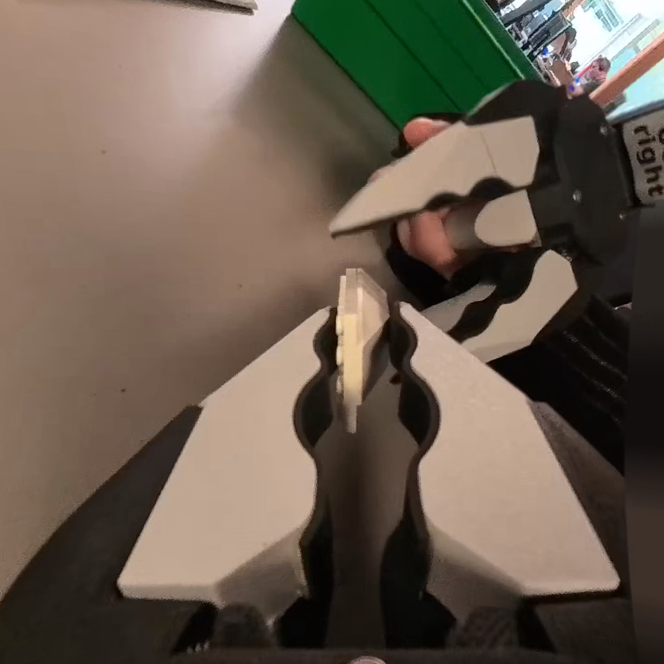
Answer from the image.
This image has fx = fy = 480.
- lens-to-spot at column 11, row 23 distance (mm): 199
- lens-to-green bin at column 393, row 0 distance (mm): 380
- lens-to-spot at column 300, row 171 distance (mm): 286
